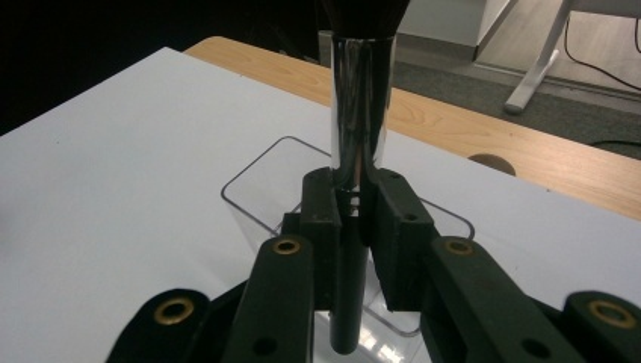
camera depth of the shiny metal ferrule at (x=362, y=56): 0.07 m
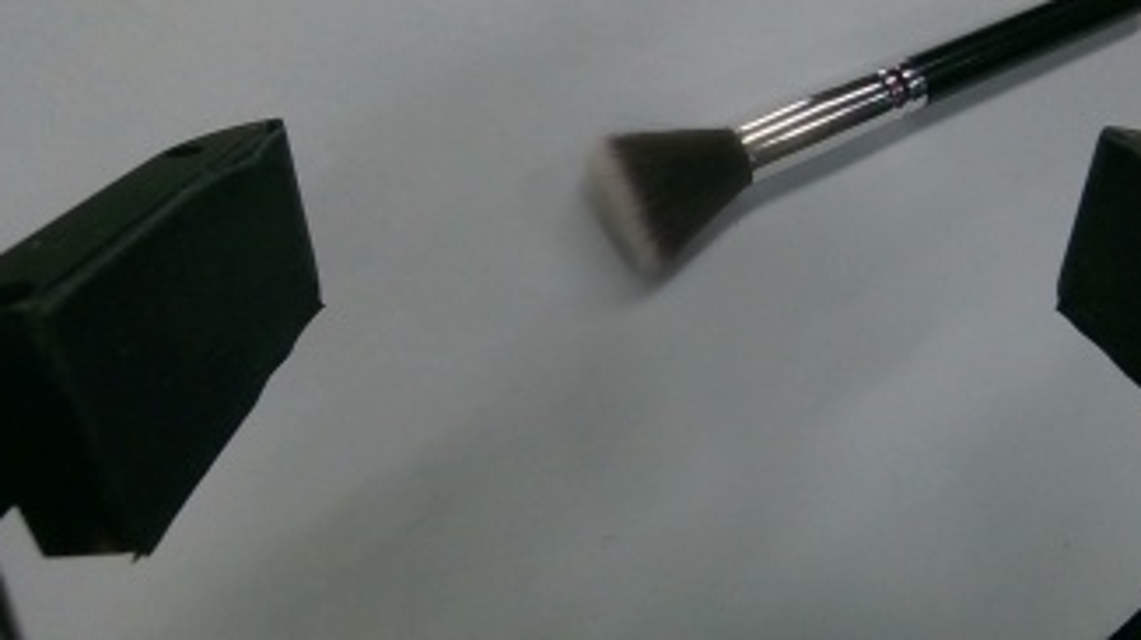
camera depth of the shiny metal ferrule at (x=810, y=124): 0.17 m
